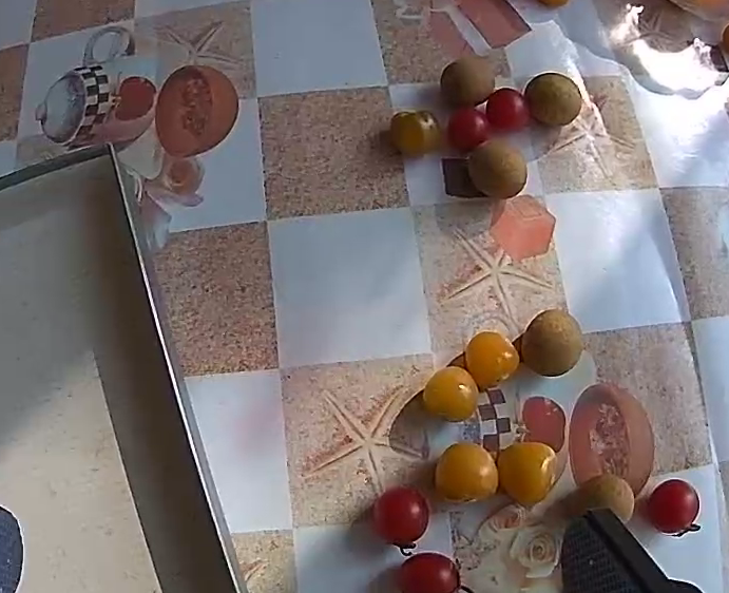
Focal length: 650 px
Find the distance between point x=281, y=236 and the camera.
=> Its depth is about 282 mm.
What's the z-distance of point x=237, y=41 from the camera?
=> Looks like 312 mm.
Estimate depth: point x=70, y=136.
=> 295 mm.
Could you tell me how far apart point x=281, y=236 and point x=237, y=41 really are?
=> It's about 112 mm.
Estimate how far point x=70, y=136 lies from point x=23, y=357 in the physical scene.
=> Just about 114 mm.
Distance of point x=667, y=257 from the lens?
=> Depth: 286 mm.
How far from the camera would you say point x=456, y=268 is?
=> Its depth is about 281 mm.
Point x=294, y=490 is how far from the camera?
=> Maybe 252 mm.
